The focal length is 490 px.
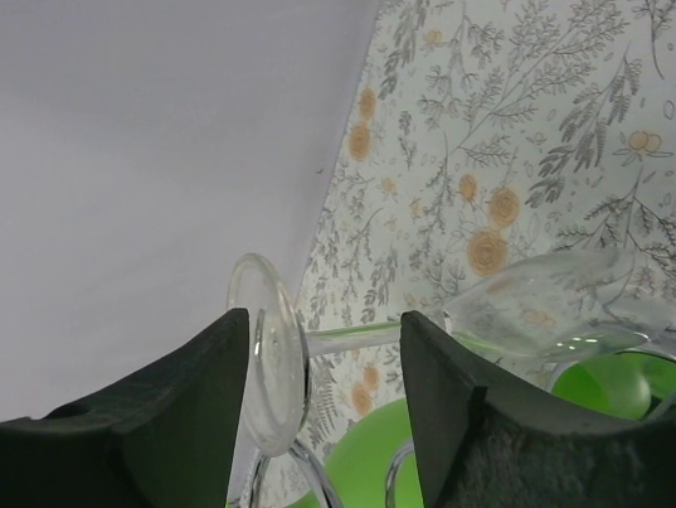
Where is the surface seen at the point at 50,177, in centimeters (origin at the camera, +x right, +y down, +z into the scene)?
(-26.8, -7.2, 45.1)

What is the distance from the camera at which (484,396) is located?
0.084 m

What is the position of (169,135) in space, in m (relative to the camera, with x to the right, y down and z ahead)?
(-0.166, -0.116, 0.482)

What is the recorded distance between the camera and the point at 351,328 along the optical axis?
0.354 metres

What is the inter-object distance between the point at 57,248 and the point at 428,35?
41.6 centimetres

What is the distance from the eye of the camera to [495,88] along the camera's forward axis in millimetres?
372

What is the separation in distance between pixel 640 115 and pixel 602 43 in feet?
0.170

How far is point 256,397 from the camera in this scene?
0.180m

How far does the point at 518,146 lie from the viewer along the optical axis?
36.0 centimetres

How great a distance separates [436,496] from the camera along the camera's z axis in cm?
10.2

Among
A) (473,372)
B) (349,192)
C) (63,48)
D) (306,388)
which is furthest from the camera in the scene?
(349,192)

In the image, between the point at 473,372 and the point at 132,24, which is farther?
the point at 132,24

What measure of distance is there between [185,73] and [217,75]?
30mm

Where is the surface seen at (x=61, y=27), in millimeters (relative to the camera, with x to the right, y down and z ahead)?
(-219, -179, 383)

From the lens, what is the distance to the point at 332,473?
0.275 meters

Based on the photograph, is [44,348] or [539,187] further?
[44,348]

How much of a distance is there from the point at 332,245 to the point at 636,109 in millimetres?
363

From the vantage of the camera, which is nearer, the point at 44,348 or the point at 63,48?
the point at 63,48

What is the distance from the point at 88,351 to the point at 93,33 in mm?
380

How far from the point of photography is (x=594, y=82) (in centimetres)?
30.7

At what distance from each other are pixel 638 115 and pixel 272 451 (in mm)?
274

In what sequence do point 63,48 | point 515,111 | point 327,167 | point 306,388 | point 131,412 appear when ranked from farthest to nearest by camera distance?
point 327,167 > point 63,48 > point 515,111 > point 306,388 > point 131,412

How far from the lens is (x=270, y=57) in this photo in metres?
0.482
